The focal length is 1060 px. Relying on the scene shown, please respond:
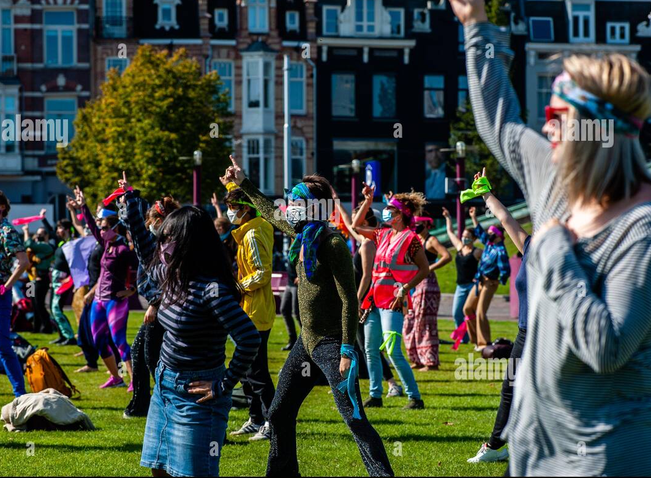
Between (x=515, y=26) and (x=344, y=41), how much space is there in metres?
8.29

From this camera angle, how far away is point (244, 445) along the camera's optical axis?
843cm

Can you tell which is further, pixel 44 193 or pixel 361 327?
pixel 44 193

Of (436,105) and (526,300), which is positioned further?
(436,105)

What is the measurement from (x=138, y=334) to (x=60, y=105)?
122 ft

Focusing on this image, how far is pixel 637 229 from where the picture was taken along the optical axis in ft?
8.91

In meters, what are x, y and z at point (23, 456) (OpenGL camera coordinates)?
(-2.25, -1.63, -7.86)

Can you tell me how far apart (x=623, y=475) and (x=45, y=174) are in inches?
1708

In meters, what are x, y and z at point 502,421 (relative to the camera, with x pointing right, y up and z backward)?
(1.26, -1.31, -7.57)

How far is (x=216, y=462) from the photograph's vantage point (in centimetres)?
481

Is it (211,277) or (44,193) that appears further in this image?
(44,193)

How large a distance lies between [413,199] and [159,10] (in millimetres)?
37919

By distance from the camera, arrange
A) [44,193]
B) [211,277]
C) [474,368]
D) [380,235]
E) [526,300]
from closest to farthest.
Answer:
[211,277], [526,300], [380,235], [474,368], [44,193]

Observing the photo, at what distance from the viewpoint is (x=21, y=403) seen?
30.0ft

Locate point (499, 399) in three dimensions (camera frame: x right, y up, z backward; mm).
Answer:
(1794, -1662, -10954)

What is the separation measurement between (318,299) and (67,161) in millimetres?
36279

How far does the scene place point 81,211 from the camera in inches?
442

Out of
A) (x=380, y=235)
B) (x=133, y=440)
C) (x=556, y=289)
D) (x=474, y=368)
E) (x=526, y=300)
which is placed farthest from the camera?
(x=474, y=368)

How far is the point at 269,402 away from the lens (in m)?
8.71

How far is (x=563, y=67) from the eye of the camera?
2915 millimetres

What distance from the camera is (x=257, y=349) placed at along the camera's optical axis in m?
4.83

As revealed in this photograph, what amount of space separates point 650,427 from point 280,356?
39.5 ft

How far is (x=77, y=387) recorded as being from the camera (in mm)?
11827
